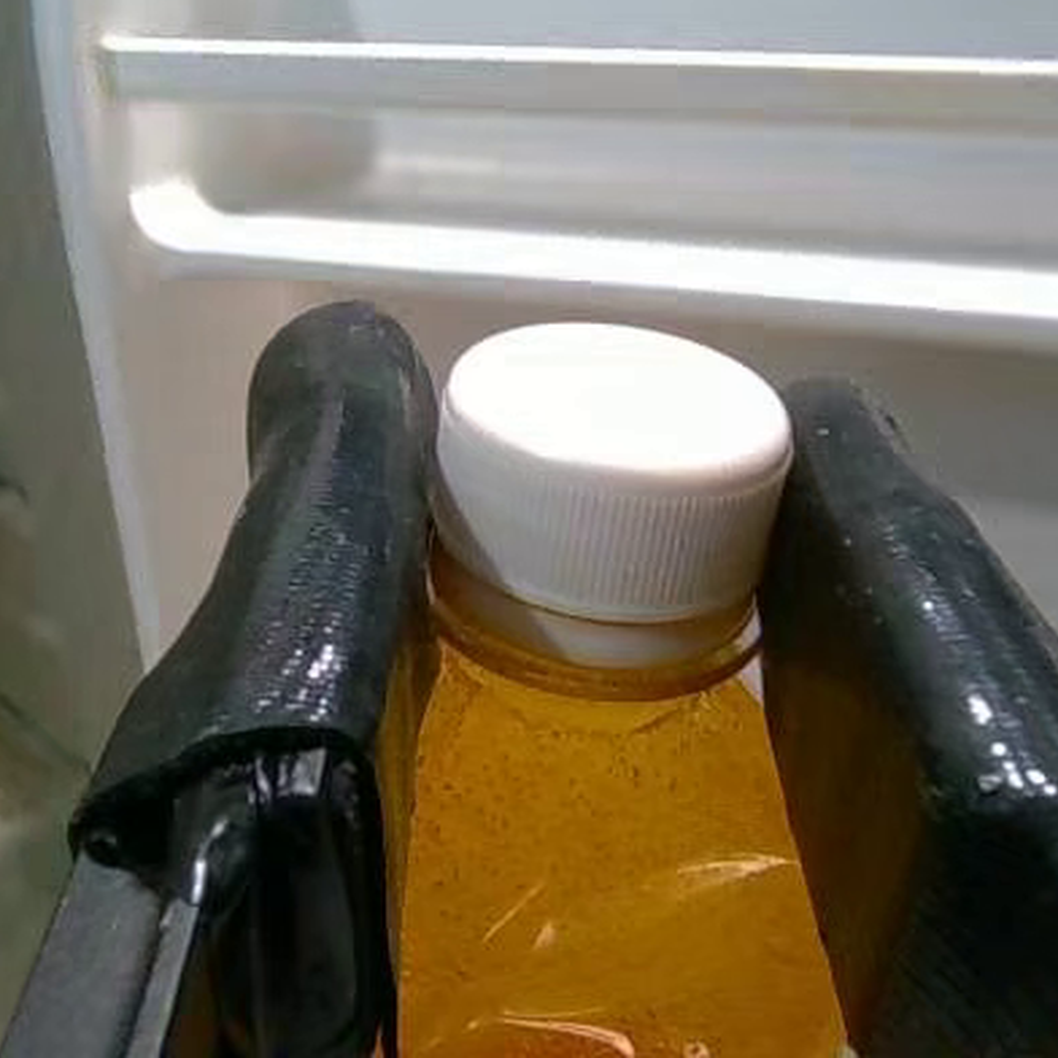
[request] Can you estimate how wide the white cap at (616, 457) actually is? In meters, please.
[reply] 0.025 m
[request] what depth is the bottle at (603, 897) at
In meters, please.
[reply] The camera is 0.095 m from the bottle at (603, 897).
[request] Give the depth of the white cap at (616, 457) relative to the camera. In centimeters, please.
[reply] Roughly 7.6 cm.
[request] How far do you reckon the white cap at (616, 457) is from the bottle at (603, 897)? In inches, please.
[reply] Roughly 1.7 in in a straight line.
